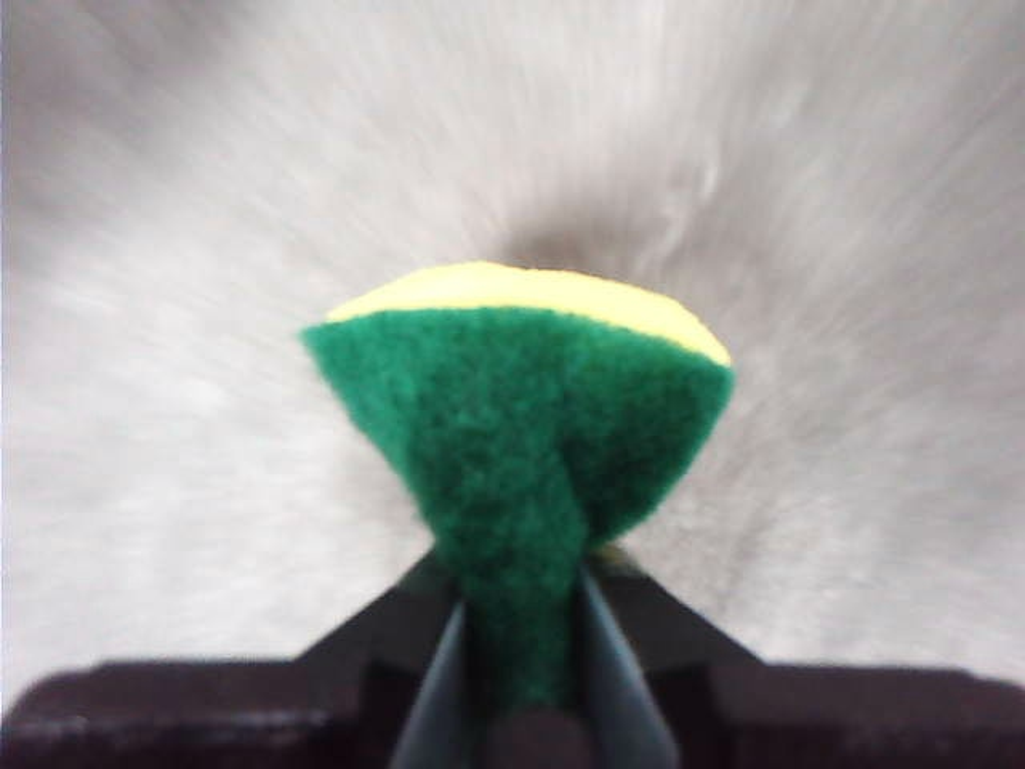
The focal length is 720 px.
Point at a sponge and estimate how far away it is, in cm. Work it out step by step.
Location: (538, 404)
Edge pixels: (425, 520), (729, 367)
Apparent size = sqrt((729 - 425)^2 + (520 - 367)^2) = 340 px
Actual size: about 5.4 cm
Depth = focal length * actual size / apparent size = 720 * 5.4 / 340 = 11.4 cm
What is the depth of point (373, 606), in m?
0.092
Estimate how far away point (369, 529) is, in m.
0.170
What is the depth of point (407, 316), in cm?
11.0
